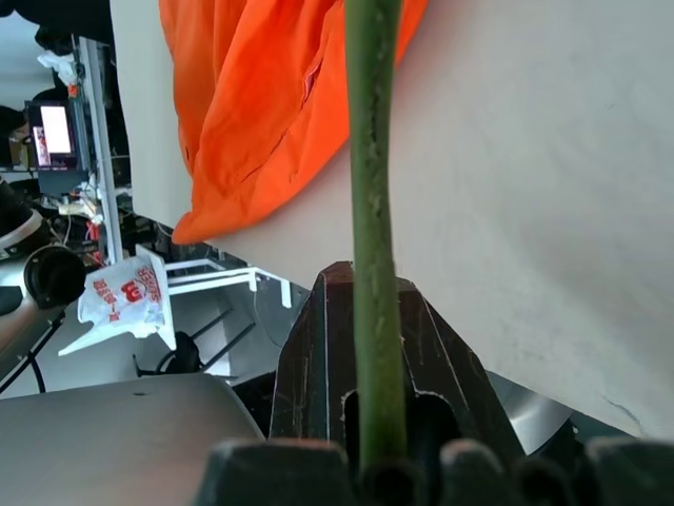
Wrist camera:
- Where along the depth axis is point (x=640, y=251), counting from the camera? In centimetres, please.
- 11.7 cm.
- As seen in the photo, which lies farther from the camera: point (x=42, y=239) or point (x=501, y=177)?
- Point (x=42, y=239).
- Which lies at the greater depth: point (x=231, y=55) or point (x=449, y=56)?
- Point (x=231, y=55).
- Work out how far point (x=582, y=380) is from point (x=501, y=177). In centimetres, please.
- 7.4 cm.
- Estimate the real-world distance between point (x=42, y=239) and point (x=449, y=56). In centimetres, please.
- 41.5 cm.
